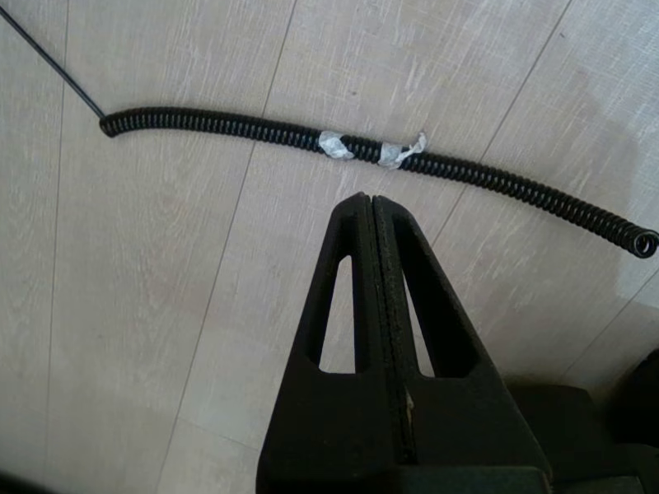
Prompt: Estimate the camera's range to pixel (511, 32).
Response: Estimated at 42.3 centimeters.

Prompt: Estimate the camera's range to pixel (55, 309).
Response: Estimated at 71.4 centimeters.

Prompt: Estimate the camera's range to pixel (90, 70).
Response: Estimated at 51.4 centimeters.

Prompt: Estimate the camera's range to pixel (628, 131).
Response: Estimated at 44.5 centimeters.

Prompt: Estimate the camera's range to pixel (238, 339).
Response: Estimated at 67.1 centimeters.

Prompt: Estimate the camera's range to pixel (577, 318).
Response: Estimated at 55.3 centimeters.

